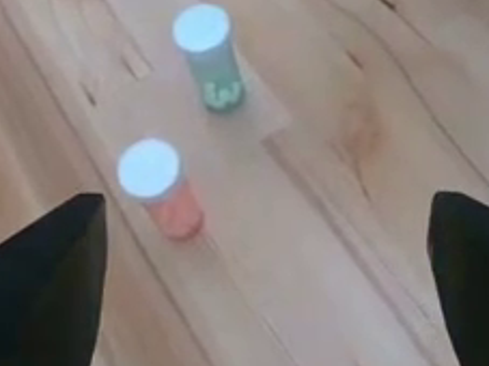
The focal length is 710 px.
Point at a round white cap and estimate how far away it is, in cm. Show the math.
Pixel: (149, 164)
Edge pixels: (149, 138), (149, 199)
Size in the image = 199 - 138 = 61 px
Physical size ≈ 2.6 cm
Distance = focal length · physical size / size in the image = 710 · 2.6 / 61 = 30.3 cm
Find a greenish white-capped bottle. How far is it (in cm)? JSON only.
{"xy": [201, 29], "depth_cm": 31.9}
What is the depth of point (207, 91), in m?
0.356
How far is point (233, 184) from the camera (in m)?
0.347
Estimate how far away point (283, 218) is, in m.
0.333
